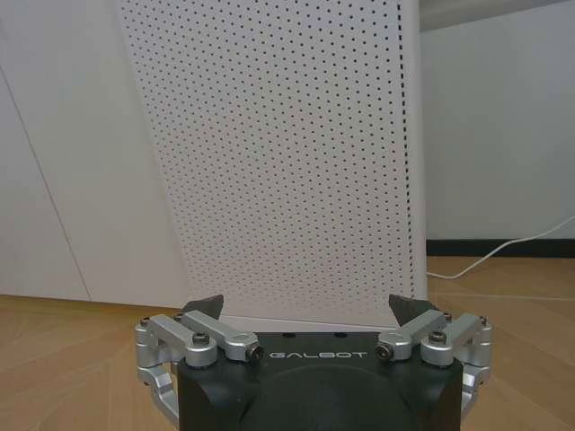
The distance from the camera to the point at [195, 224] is 77.6 cm.
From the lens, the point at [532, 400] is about 62.2 cm away.
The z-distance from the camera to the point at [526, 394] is 63.5 cm.
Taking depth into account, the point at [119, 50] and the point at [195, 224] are 39.8 cm apart.
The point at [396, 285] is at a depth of 67.3 cm.
